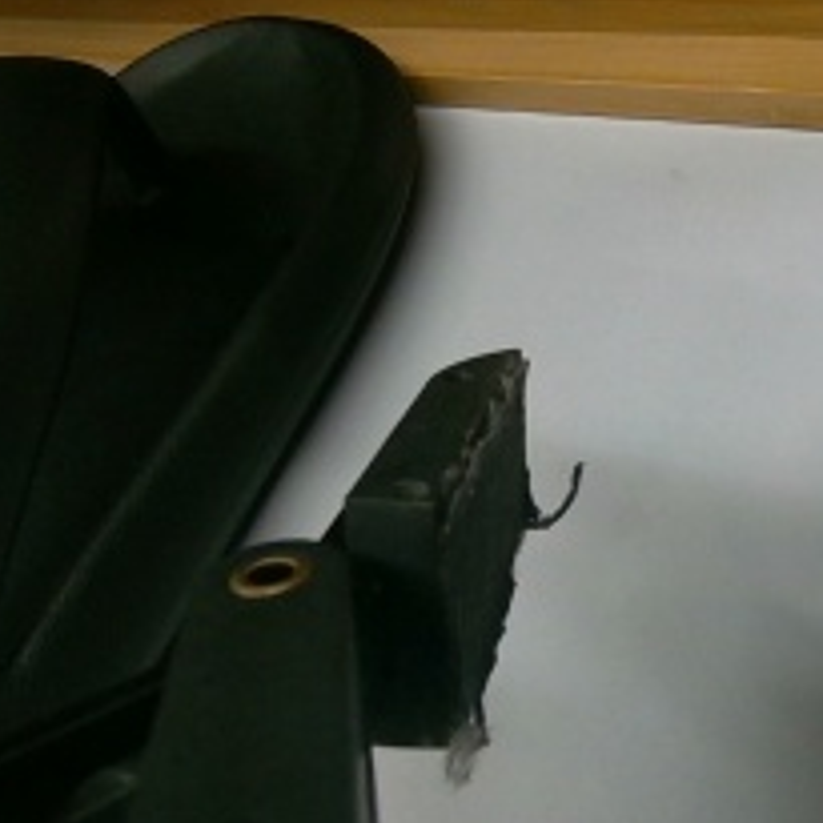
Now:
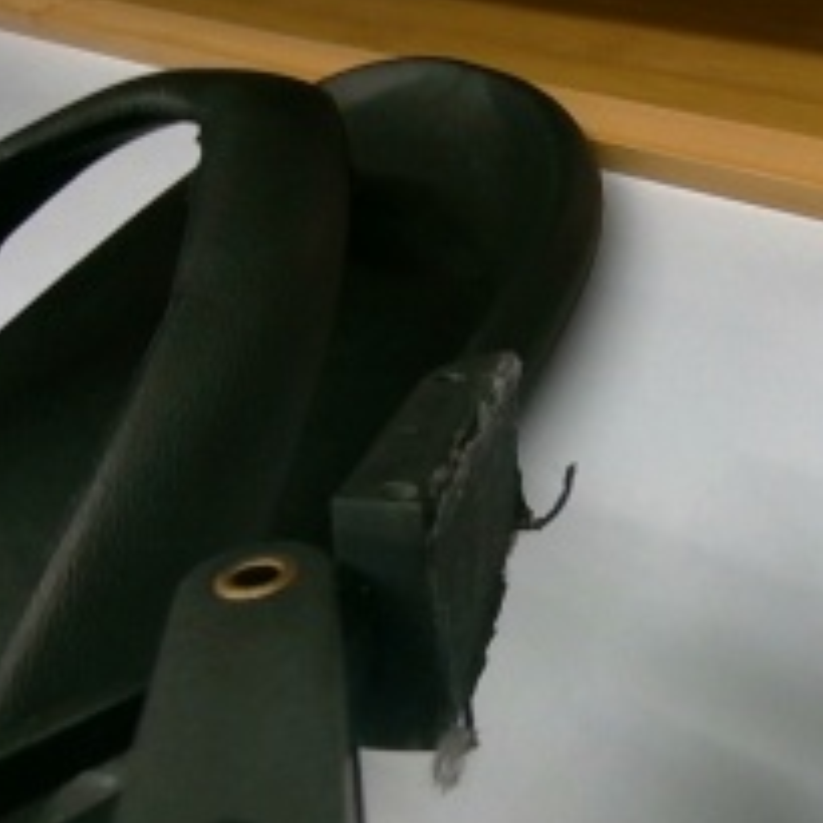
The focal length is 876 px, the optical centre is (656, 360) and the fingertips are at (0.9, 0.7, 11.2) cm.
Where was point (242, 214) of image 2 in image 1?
out of view
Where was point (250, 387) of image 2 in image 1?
out of view
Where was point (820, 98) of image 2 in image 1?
out of view
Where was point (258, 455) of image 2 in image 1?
out of view
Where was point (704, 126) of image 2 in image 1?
[524, 42]
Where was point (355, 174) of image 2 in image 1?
[146, 151]
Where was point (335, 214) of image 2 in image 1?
[81, 194]
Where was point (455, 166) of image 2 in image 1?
[266, 128]
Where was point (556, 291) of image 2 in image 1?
[360, 243]
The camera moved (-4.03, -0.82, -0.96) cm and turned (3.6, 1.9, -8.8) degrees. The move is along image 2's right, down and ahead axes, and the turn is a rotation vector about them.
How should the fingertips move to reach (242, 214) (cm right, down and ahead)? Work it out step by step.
Same point in image 1: out of view, so can't triangulate
Depth by eye ≈ 14.1 cm
Right of the camera = (x - centre x) × depth / focal length = (242 - 656) × 14.1 / 876 = -6.7 cm
Down from the camera = (y - centre y) × depth / focal length = (214 - 360) × 14.1 / 876 = -2.4 cm
Offset = (right, down, depth) - fingertips = (-6.7, -2.4, 14.1) - (0.9, 0.7, 11.2) = (-7.6, -3.1, 2.9) cm
Between the fingers? no
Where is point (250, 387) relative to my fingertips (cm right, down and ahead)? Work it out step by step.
Same point in image 1: out of view, so can't triangulate
Depth by eye ≈ 12.8 cm
Right of the camera = (x - centre x) × depth / focal length = (250 - 656) × 12.8 / 876 = -5.9 cm
Down from the camera = (y - centre y) × depth / focal length = (387 - 360) × 12.8 / 876 = 0.4 cm
Offset = (right, down, depth) - fingertips = (-5.9, 0.4, 12.8) - (0.9, 0.7, 11.2) = (-6.8, -0.3, 1.6) cm
Between the fingers? no
